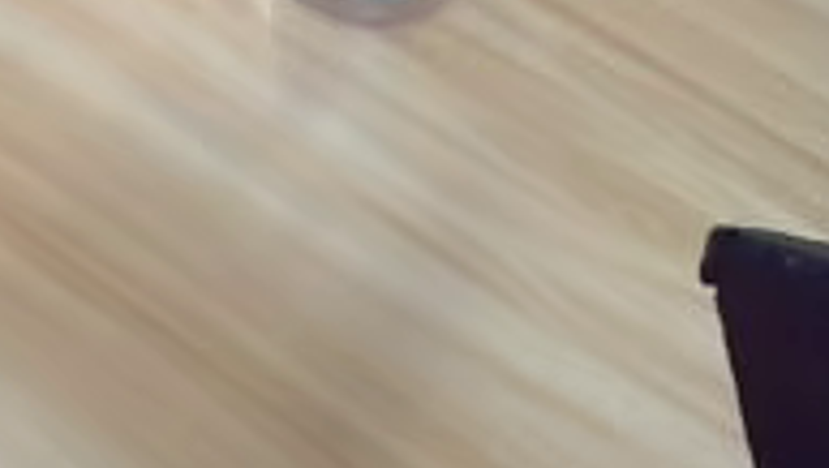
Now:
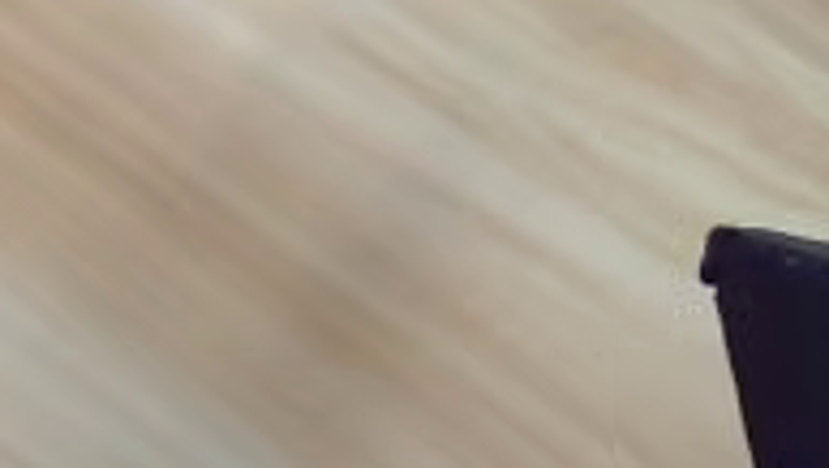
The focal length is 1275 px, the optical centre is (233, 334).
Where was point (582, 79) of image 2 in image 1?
[590, 240]
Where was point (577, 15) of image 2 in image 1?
[585, 180]
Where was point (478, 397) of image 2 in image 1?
out of view
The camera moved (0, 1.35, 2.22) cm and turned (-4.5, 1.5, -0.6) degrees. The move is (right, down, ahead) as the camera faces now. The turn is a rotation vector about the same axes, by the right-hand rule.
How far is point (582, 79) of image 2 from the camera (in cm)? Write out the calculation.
In image 1: (590, 240)
Lens distortion: small
Without the rotation = (590, 240) rotated by (4.5, -1.5, 0.6) degrees = (559, 143)
Shift in y = 143 - 79 = 64 px
Pixels from centre = 143 - 334 = -191 px
Depth = (focal length · move down - pixels from centre · move ahead) / shift = (1275 · 1.35 - (-191) · 2.22) / 64 = (1721.25 - (-424.02)) / 64 = 2145.27 / 64 = 33.5 cm
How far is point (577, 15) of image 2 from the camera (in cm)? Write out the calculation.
In image 1: (585, 180)
Lens distortion: small
Without the rotation = (585, 180) rotated by (4.5, -1.5, 0.6) degrees = (556, 82)
Shift in y = 82 - 15 = 67 px
Pixels from centre = 82 - 334 = -252 px
Depth = (focal length · move down - pixels from centre · move ahead) / shift = (1275 · 1.35 - (-252) · 2.22) / 67 = (1721.25 - (-559.44)) / 67 = 2280.69 / 67 = 34.0 cm
